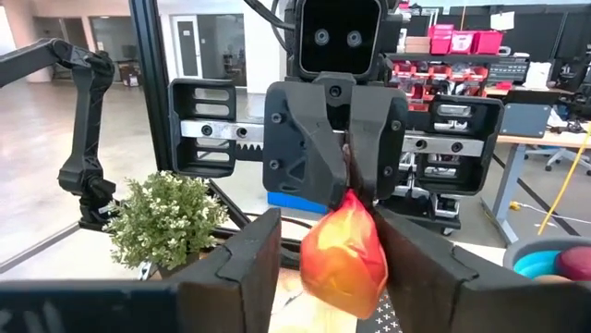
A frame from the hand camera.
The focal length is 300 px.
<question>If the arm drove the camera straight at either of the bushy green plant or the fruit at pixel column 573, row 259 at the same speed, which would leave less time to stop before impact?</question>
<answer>the fruit</answer>
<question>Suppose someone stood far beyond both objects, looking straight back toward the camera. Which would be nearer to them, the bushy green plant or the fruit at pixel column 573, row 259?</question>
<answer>the bushy green plant</answer>
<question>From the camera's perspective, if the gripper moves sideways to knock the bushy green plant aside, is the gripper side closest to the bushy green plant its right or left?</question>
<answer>left</answer>
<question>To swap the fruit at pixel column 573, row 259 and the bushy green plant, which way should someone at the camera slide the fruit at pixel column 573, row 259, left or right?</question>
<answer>left</answer>
